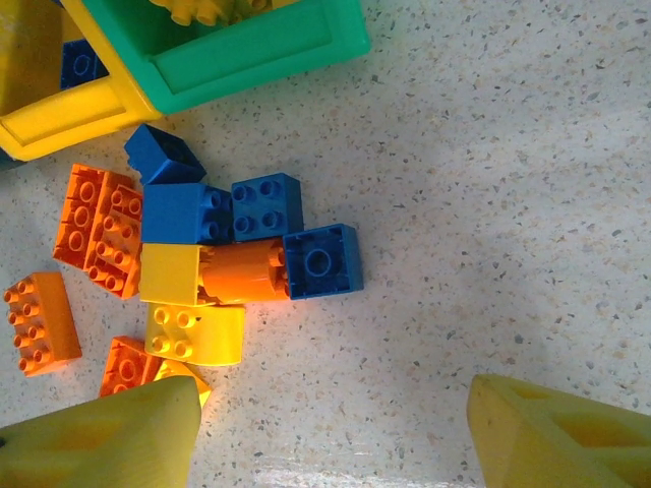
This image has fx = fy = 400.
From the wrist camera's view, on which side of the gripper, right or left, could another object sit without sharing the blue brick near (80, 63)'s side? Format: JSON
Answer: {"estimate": "right"}
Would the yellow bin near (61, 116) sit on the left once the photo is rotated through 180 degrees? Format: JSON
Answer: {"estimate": "no"}
